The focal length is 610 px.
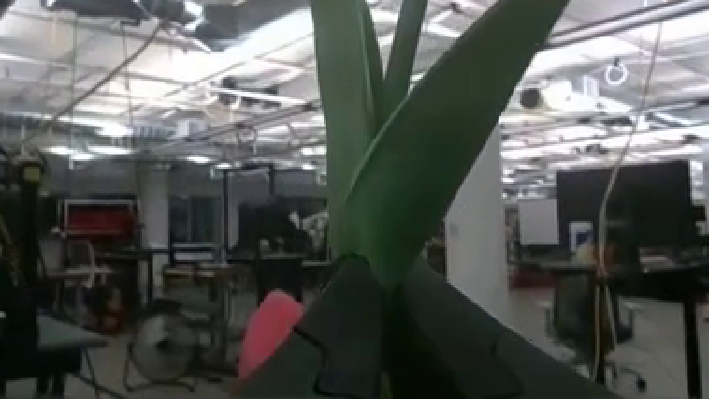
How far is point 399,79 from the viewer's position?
0.374 ft

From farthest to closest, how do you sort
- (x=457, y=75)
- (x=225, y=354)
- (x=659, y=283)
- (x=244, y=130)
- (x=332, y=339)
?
(x=244, y=130), (x=225, y=354), (x=659, y=283), (x=457, y=75), (x=332, y=339)

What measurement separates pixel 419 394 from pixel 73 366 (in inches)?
49.07

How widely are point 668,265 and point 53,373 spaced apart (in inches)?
107.35

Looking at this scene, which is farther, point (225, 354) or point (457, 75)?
point (225, 354)

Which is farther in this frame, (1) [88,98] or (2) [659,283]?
(1) [88,98]

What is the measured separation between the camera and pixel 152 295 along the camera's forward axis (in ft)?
15.797

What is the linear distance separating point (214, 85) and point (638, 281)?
3.718m

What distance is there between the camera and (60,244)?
15.461 ft

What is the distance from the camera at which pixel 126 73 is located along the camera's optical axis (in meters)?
4.952

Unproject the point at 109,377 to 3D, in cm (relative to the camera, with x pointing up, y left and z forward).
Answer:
(-129.8, 179.8, 439.9)

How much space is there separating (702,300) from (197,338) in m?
3.335

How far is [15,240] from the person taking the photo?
4.850 feet

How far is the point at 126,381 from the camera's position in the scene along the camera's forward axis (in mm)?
4387

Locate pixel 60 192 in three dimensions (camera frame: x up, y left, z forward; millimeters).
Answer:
(60, 2387, 4795)

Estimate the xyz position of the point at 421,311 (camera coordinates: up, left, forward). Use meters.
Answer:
(-0.015, -0.009, 0.083)

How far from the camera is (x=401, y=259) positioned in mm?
103

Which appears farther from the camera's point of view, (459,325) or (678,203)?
(678,203)

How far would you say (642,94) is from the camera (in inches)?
190.55

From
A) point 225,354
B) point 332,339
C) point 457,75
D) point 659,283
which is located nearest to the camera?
point 332,339

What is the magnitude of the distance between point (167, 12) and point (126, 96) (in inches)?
45.15

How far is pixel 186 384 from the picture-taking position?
448.7 centimetres

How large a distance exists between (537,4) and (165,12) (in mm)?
4401
